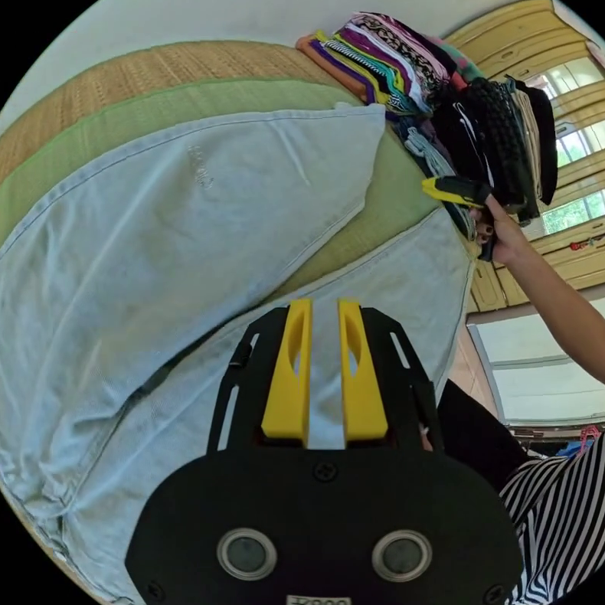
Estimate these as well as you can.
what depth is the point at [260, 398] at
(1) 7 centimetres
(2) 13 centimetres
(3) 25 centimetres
1
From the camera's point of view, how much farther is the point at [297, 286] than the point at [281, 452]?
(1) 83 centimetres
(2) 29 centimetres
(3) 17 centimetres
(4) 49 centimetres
3
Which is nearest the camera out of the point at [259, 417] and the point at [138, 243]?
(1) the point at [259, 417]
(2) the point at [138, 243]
1
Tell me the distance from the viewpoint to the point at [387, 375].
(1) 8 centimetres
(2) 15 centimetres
1
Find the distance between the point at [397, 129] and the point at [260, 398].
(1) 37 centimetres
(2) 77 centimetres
2
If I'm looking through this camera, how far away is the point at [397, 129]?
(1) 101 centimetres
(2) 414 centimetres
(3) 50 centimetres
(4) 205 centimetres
3
